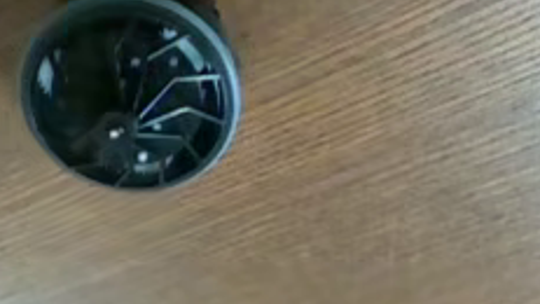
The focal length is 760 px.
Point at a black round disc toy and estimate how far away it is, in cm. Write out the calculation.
Position in the image: (129, 87)
Endpoints: (22, 88), (239, 88)
Size in pixels = 239 - 22 = 217 px
True size: about 5.1 cm
Depth = focal length * true size / size in pixels = 760 * 5.1 / 217 = 17.9 cm
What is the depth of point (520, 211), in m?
0.205
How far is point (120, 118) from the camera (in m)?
0.174
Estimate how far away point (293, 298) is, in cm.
22.6
